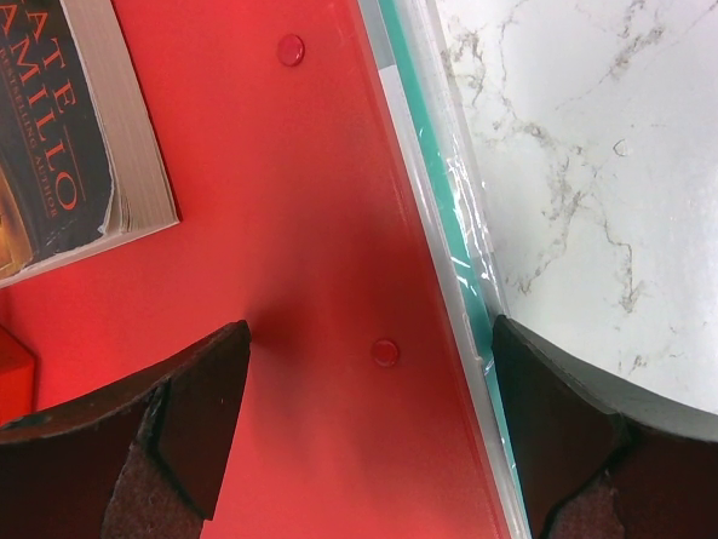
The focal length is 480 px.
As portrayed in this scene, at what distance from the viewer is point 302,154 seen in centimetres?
14.5

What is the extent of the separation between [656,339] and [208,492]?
0.136 metres

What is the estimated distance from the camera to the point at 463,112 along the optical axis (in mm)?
151

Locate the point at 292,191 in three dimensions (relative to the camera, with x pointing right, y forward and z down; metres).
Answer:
(-0.020, 0.148, -0.024)

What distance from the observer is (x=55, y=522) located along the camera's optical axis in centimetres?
6.3

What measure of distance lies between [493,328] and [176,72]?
0.131 meters

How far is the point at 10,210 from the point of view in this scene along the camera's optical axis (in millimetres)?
175

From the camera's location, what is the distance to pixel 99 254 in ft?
0.600

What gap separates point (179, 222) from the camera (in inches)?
6.53

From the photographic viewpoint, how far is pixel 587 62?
0.137 m

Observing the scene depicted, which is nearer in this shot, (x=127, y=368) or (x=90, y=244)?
(x=90, y=244)

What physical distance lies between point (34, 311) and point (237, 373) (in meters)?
0.126

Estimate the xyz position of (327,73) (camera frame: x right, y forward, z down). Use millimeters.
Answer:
(-9, 139, -57)

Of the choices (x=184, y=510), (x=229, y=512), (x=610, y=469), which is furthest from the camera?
(x=229, y=512)

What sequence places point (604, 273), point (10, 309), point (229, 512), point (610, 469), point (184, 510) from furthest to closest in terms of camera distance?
point (10, 309) > point (229, 512) > point (604, 273) > point (184, 510) > point (610, 469)

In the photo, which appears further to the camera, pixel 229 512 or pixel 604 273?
pixel 229 512

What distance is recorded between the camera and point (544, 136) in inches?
5.68

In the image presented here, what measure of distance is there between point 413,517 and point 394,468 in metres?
0.018

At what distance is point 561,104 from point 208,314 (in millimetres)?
133

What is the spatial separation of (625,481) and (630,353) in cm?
8.9

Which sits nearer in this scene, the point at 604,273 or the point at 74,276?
the point at 604,273

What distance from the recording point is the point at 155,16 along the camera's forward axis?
0.153 meters

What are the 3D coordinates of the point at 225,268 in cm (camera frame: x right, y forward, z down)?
(-4.5, 16.1, 0.0)
